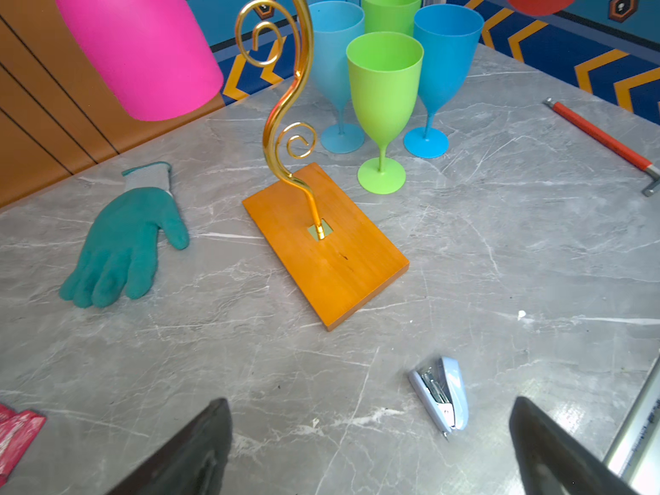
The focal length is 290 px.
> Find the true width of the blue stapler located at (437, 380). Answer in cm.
4.0 cm
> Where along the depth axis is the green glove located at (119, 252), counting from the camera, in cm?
35.6 cm
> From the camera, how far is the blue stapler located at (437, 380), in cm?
27.7 cm
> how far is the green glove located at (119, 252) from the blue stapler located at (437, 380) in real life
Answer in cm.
40.2 cm
